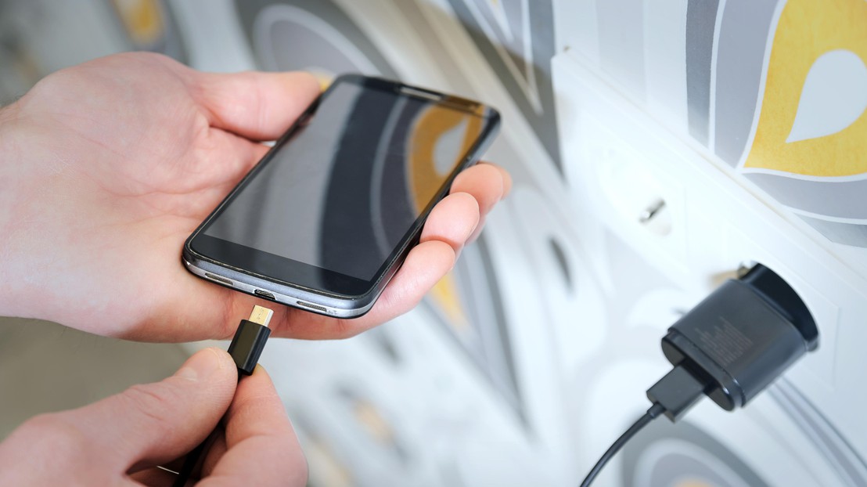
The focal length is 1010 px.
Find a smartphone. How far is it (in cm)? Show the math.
Location: (342, 194)
Opposite edges: (217, 283), (472, 101)
Size in the image = sqrt((472 - 217)^2 + (283 - 101)^2) = 313 px
Physical size: about 12.2 cm
Depth = focal length * physical size / size in the image = 1010 * 12.2 / 313 = 39.4 cm
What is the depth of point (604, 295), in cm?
43.0
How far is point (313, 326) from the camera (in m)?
0.397
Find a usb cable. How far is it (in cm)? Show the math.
Location: (246, 366)
Opposite edges: (181, 486), (265, 308)
Size in the image = sqrt((265 - 181)^2 + (486 - 308)^2) = 197 px
Physical size: about 6.8 cm
Depth = focal length * physical size / size in the image = 1010 * 6.8 / 197 = 34.9 cm
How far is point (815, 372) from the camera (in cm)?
35.4
